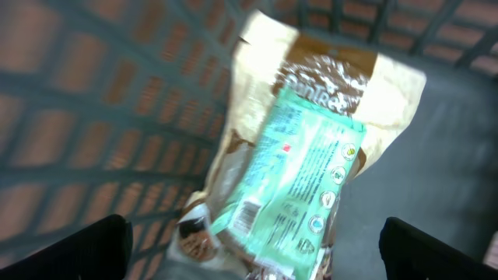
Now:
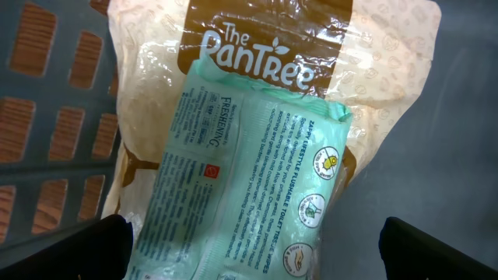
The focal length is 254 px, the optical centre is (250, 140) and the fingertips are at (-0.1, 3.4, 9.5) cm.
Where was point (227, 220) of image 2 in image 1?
[290, 175]
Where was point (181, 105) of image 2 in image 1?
[273, 111]
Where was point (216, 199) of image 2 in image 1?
[286, 163]
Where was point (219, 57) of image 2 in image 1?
[294, 89]
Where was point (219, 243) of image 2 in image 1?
[285, 186]
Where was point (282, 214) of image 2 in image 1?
[321, 175]
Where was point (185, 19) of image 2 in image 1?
[280, 66]
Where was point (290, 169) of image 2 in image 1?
[329, 152]
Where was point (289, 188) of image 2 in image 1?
[327, 162]
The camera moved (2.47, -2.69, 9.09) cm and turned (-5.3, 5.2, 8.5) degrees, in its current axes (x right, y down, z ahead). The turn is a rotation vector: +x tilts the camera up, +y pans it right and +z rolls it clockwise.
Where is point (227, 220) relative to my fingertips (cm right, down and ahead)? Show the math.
Match in image 1: (290, 175)
Lens distortion: small
Corrected for the turn = (290, 175) rotated by (5.3, -5.2, -8.5) degrees = (269, 147)
Shift in y = 147 − 220 = -73 px
Pixels from centre = 147 − 140 = 7 px
Depth = (focal length × move down − pixels from centre × move ahead) / shift = (254 × (-2.69) − 7 × 9.09) / (-73) = (-683.26 − 63.63) / (-73) = -746.89 / (-73) = 10.2 cm
Right of the camera = (x − centre x) × depth / focal length = (227 − 250) × 10.2 / 254 = -0.9 cm
Down from the camera = (y − centre y) × depth / focal length = (220 − 140) × 10.2 / 254 = 3.2 cm
Offset = (right, down, depth) − fingertips = (-0.9, 3.2, 10.2) − (-0.1, 3.4, 9.5) = (-0.8, -0.2, 0.7) cm
Between the fingers? maybe
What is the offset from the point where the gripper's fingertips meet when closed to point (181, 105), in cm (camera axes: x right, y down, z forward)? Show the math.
Match in image 1: (273, 111)
Lens distortion: small
Corrected for the turn = (273, 111) rotated by (5.3, -5.2, -8.5) degrees = (244, 86)
Shift in x = 244 − 181 = 63 px
Pixels from centre = 244 − 250 = -6 px
Depth = (focal length × move right − pixels from centre × move ahead) / shift = (254 × 2.47 − (-6) × 9.09) / 63 = (627.38 − (-54.54)) / 63 = 681.92 / 63 = 10.8 cm
Right of the camera = (x − centre x) × depth / focal length = (181 − 250) × 10.8 / 254 = -2.9 cm
Down from the camera = (y − centre y) × depth / focal length = (105 − 140) × 10.8 / 254 = -1.5 cm
Offset = (right, down, depth) − fingertips = (-2.9, -1.5, 10.8) − (-0.1, 3.4, 9.5) = (-2.8, -4.9, 1.3) cm
Between the fingers? no
